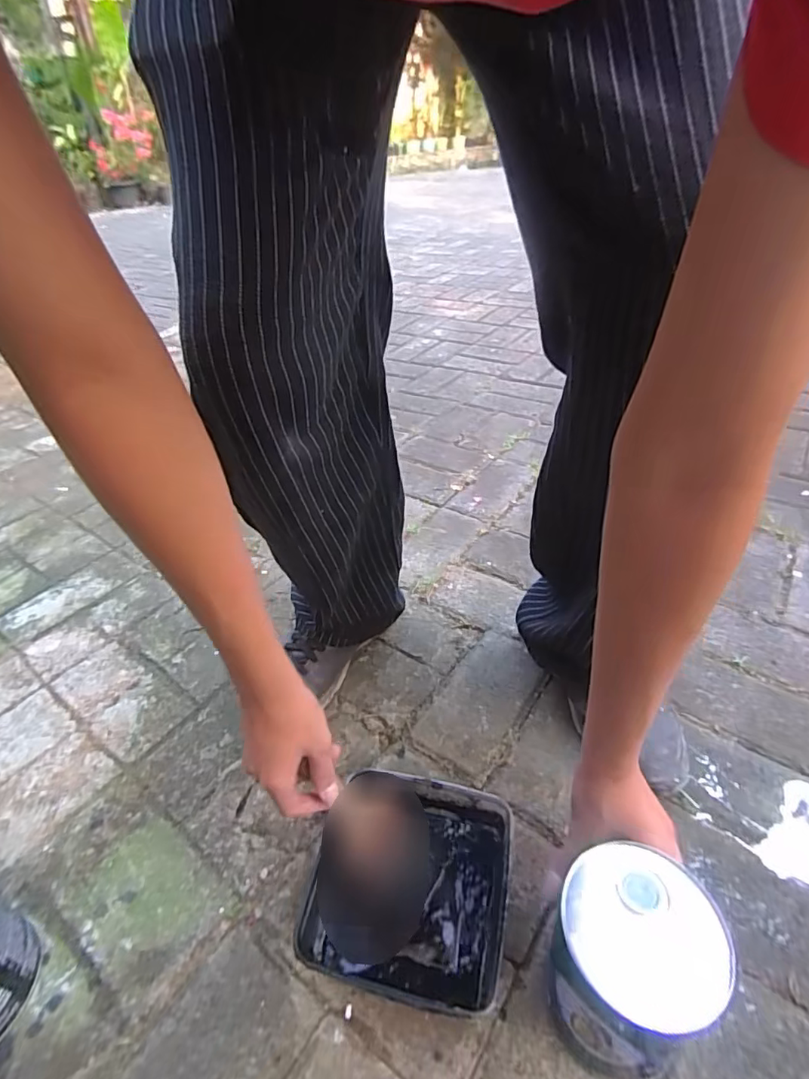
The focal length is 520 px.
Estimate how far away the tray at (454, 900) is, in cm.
45.5
